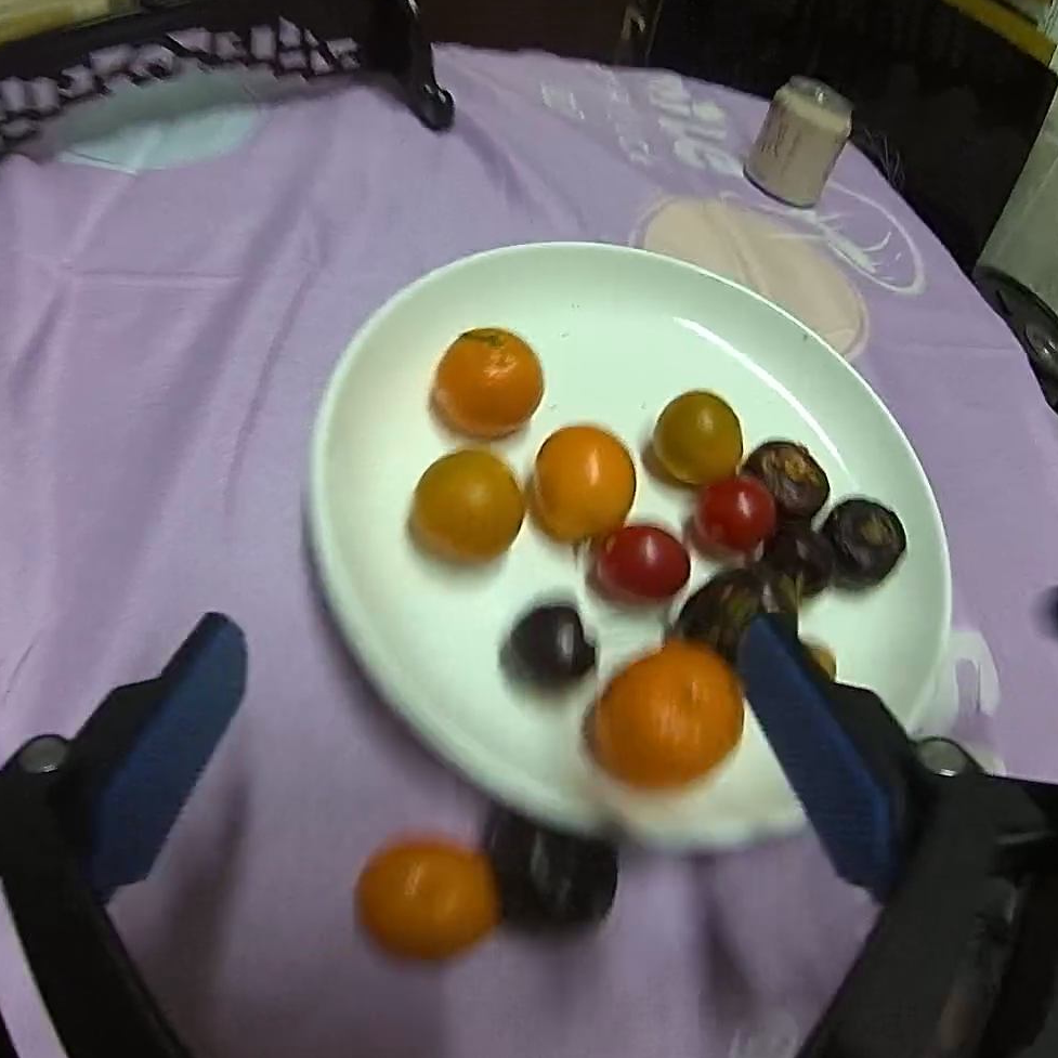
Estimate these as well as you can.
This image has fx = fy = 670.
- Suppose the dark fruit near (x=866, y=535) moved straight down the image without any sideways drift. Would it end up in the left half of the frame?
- No
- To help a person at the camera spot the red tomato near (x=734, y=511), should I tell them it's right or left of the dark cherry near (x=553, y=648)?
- Right
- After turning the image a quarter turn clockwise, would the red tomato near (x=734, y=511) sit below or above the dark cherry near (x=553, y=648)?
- Below
